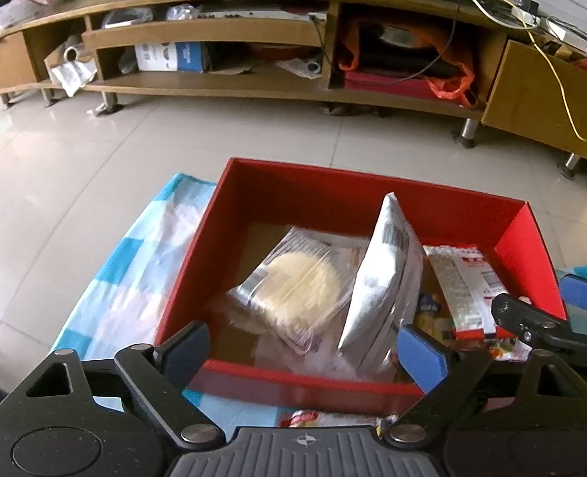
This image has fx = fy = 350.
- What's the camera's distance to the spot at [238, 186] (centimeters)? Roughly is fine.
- roughly 32 centimeters
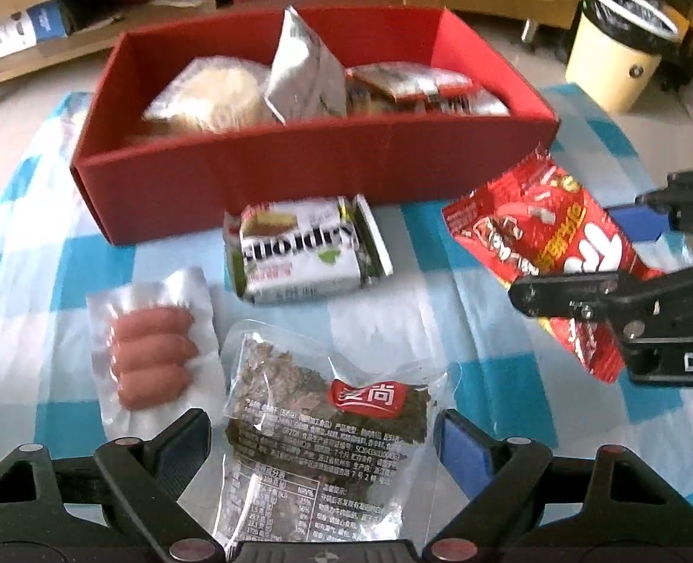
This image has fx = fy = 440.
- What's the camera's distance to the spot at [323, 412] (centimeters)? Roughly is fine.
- roughly 14 centimeters
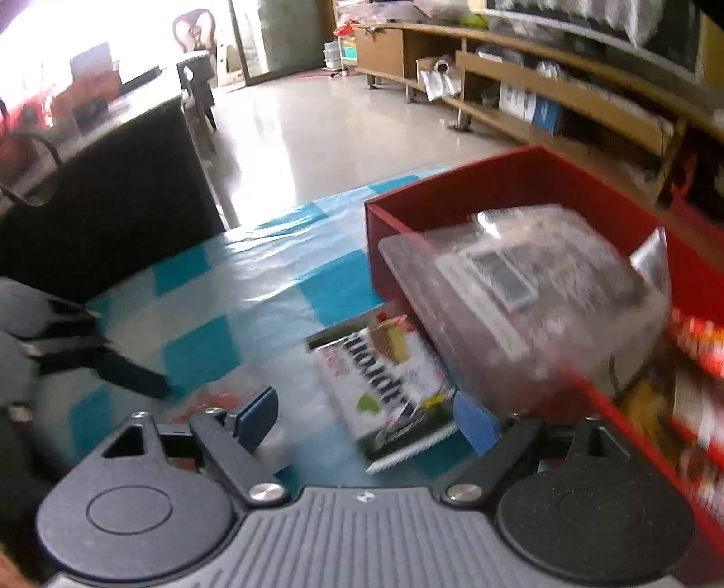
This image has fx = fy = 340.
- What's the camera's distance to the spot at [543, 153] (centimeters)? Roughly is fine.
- roughly 23 centimeters
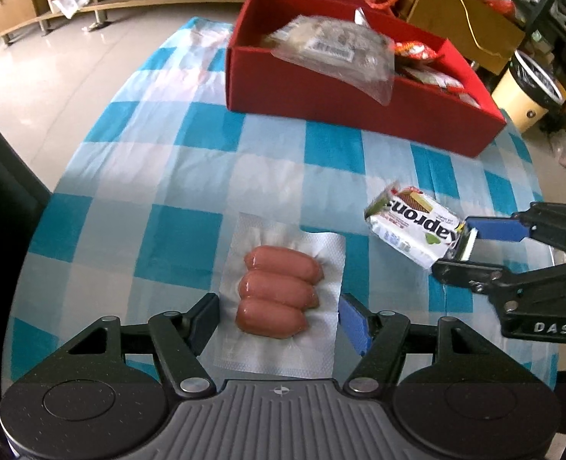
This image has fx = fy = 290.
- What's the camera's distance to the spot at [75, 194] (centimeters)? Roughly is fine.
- roughly 19 centimeters
